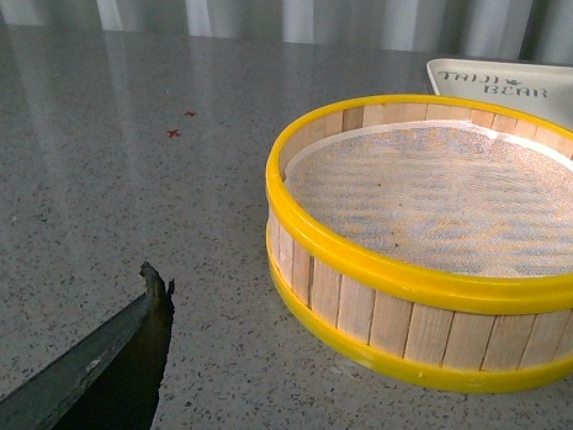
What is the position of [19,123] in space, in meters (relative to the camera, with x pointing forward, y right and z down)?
(0.485, -0.253, -0.087)

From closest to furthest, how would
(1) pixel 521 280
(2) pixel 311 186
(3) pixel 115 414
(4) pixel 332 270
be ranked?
1. (3) pixel 115 414
2. (1) pixel 521 280
3. (4) pixel 332 270
4. (2) pixel 311 186

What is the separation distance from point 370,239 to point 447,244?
0.045 metres

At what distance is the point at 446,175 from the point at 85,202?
0.863ft

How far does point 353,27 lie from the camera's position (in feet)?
2.409

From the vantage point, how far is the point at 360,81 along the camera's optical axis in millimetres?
603

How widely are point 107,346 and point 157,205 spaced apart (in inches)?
11.63

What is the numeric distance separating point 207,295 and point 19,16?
0.709 meters

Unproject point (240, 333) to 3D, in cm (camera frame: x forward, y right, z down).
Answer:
(26.5, -2.4, 6.2)

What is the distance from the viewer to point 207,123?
488 mm

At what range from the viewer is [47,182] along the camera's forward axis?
39.4cm

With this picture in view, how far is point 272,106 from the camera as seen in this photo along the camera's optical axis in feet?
1.732

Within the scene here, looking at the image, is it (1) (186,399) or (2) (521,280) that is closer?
(2) (521,280)

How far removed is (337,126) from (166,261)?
6.02 inches

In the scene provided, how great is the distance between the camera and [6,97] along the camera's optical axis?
1.764 feet

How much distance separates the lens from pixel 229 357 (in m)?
0.252

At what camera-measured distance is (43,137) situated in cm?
46.0

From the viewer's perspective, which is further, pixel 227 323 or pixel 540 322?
pixel 227 323

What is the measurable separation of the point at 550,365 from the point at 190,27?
691 millimetres

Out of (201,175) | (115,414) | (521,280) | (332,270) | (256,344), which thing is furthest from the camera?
(201,175)

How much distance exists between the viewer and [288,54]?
2.262 ft

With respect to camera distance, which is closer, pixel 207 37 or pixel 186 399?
pixel 186 399

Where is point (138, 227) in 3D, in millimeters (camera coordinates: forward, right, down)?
(345, -100, 8)
